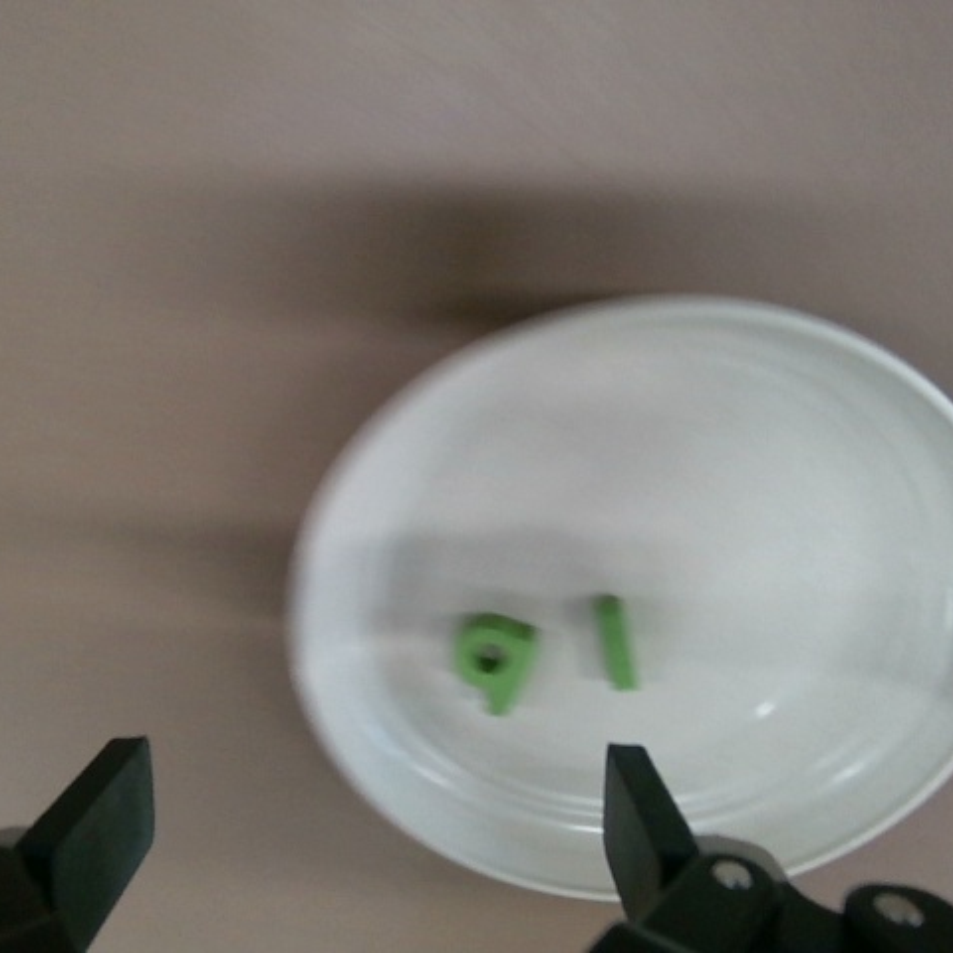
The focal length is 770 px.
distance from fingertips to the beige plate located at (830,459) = 141 millimeters
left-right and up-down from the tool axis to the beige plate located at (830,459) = right by 118 millimeters, up by 60 millimeters
